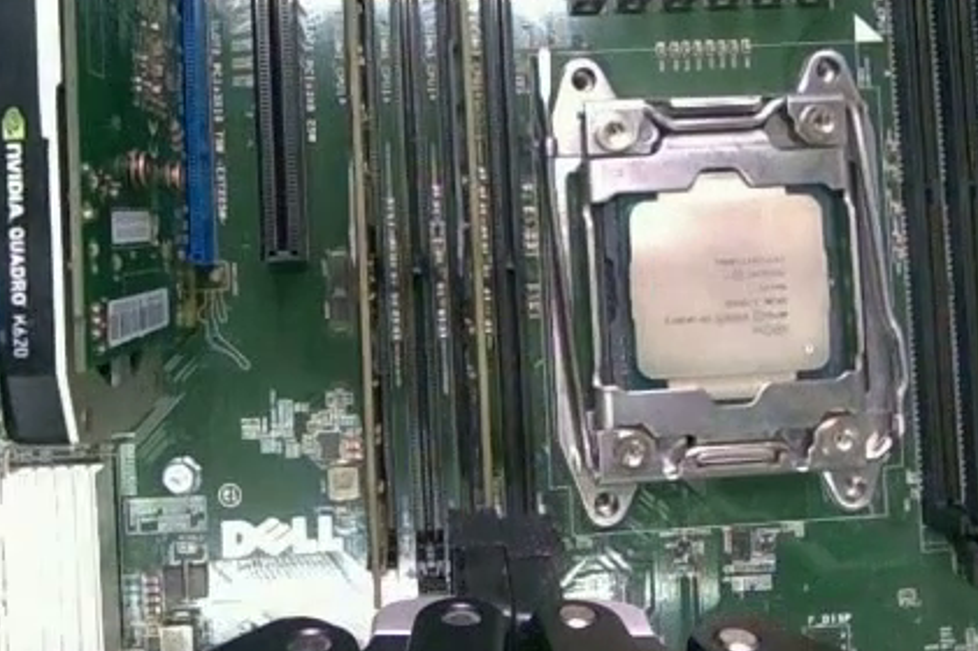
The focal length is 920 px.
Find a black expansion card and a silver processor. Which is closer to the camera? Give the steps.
Black expansion card: pixel (15, 166), depth ≈ 13.4 cm
Silver processor: pixel (725, 280), depth ≈ 19.9 cm
Depths: 13.4 < 19.9
Answer: black expansion card
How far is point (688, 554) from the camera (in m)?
0.203
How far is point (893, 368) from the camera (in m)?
0.203
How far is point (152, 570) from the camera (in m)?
0.200
